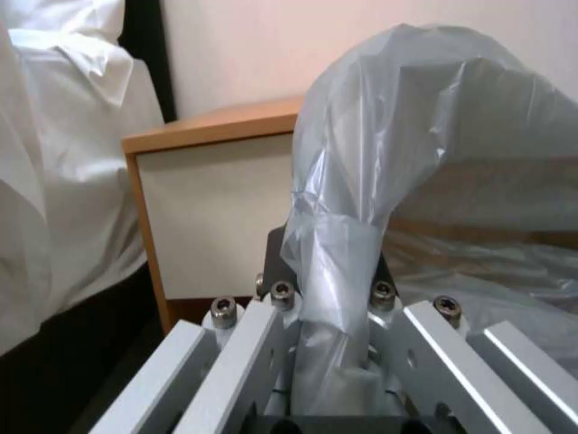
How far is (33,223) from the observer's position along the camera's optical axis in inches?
7.97

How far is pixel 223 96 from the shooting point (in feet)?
2.123

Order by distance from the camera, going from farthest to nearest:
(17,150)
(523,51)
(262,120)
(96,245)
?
1. (523,51)
2. (96,245)
3. (262,120)
4. (17,150)

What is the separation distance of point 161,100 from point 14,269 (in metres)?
0.483

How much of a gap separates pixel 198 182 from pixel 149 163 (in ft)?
0.190

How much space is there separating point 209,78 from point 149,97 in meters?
0.137

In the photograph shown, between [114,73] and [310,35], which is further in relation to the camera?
[310,35]

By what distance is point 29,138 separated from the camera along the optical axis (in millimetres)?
212

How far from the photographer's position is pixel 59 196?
0.330 metres

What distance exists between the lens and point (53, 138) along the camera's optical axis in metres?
0.343

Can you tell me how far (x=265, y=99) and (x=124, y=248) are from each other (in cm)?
36.0

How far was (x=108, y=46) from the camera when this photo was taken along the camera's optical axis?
44.0cm

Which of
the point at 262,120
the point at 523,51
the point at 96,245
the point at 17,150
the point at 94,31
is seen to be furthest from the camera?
the point at 523,51

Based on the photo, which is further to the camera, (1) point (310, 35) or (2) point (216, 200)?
(1) point (310, 35)

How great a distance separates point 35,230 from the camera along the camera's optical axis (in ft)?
0.670

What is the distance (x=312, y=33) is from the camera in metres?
0.590

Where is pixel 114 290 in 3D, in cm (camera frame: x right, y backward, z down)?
(-26.4, -44.4, 8.5)

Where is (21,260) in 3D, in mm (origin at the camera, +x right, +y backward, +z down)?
(-189, -207, 24)

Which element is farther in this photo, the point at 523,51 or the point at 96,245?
the point at 523,51

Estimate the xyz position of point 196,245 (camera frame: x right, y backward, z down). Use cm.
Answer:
(-11.1, -35.4, 2.7)

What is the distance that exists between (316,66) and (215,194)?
0.373m

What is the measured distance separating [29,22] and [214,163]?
336 millimetres

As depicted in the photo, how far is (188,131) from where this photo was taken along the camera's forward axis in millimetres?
307
